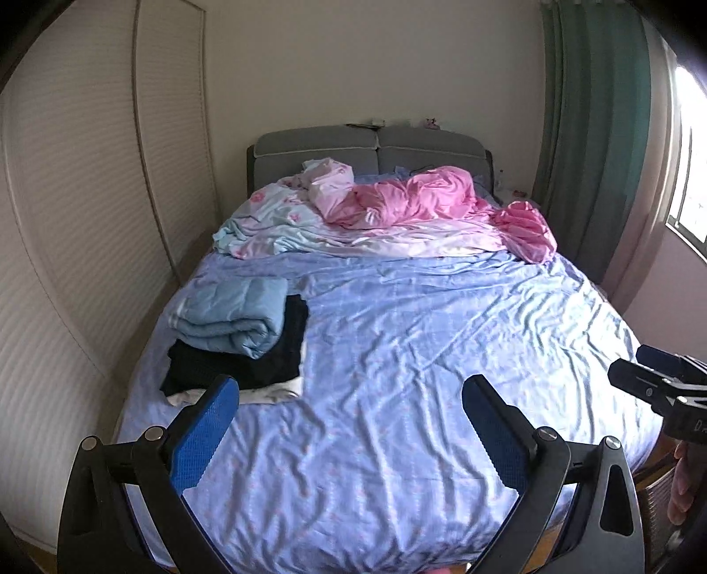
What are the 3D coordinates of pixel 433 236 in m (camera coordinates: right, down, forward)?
(0.309, -0.231, 0.944)

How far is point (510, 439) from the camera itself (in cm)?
6.9

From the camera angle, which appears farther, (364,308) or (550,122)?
(550,122)

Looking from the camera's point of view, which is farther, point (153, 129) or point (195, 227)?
point (195, 227)

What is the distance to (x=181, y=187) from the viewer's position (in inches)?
58.77

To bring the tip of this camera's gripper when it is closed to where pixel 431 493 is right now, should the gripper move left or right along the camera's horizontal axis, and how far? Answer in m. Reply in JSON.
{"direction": "right", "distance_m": 0.150}

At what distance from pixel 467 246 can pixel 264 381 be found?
82.3 cm

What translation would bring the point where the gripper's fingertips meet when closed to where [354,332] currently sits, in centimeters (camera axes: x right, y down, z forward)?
(1.3, 4.8, 54.9)

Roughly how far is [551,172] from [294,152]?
2.12m

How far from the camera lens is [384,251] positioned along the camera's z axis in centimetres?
89.3

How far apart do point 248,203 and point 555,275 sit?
1.42 metres

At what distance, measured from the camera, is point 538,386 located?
52.8cm

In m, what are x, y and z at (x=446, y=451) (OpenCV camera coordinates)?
(0.187, 0.294, 0.441)

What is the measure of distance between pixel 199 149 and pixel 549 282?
7.844ft

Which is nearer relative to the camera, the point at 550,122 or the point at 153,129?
the point at 153,129

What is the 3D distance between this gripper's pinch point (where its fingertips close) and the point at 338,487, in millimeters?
405

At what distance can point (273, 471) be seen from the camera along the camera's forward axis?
16.52 inches

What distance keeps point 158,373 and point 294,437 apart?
0.41 m

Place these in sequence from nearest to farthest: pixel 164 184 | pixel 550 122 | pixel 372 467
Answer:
1. pixel 372 467
2. pixel 164 184
3. pixel 550 122

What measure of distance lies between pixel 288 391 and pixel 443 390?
0.33m

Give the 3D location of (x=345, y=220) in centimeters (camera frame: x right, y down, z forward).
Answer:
(-1.6, -30.6, 102.3)

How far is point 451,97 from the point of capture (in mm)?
1614

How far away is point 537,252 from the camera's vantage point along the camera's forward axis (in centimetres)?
90.3

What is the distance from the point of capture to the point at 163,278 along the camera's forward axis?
4.555ft

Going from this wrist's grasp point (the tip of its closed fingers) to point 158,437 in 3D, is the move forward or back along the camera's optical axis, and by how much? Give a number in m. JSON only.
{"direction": "back", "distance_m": 0.065}

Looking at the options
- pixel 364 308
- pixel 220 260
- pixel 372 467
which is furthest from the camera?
pixel 220 260

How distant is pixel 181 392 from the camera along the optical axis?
495mm
